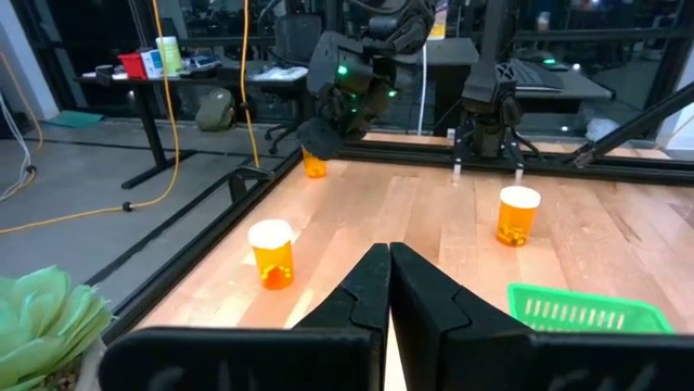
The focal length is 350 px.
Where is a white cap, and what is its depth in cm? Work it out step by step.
Location: (271, 231)
Edges: (248, 234), (292, 234)
Span in the image = 292 − 248 = 44 px
Actual span ≈ 4.6 cm
Depth = focal length × actual span / span in the image = 350 × 4.6 / 44 = 36.6 cm
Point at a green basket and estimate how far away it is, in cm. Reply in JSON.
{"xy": [553, 310], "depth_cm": 29.7}
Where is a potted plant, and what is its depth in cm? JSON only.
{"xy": [56, 316], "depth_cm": 16.8}
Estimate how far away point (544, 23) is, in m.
3.18
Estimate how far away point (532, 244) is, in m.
0.45
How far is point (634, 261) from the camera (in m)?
0.42
